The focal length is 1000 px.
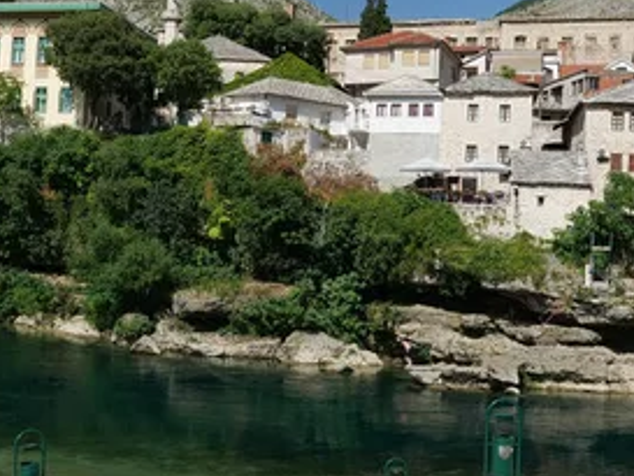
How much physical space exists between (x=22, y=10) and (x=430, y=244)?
26.8m

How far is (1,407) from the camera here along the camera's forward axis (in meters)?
28.2

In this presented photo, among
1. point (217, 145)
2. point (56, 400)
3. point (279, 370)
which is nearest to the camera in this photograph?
point (56, 400)

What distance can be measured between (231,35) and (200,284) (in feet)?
95.1

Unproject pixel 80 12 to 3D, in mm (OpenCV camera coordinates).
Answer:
(-11876, -11295, 49360)

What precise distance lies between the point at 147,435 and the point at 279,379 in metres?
9.62

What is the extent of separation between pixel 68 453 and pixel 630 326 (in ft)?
72.4

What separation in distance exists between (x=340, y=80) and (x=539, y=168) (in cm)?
2735

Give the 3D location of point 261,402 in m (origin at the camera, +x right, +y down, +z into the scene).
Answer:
(-1.71, 5.02, 30.68)

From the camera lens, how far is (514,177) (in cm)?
4101

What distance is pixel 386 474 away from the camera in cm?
2189

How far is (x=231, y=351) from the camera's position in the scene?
39.4 m

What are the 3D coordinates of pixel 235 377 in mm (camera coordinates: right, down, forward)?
(-2856, 4864, 35119)

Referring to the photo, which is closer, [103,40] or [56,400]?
[56,400]

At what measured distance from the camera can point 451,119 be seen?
46.9 meters

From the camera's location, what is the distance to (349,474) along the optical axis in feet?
73.8

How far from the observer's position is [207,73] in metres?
49.4

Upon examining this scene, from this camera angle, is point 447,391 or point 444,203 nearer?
point 447,391

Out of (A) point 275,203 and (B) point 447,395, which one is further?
(A) point 275,203

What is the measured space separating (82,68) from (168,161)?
6634 millimetres

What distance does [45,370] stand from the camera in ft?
113

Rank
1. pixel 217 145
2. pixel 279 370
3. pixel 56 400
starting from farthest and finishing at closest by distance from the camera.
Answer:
pixel 217 145
pixel 279 370
pixel 56 400

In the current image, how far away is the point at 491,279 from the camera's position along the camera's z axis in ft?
126
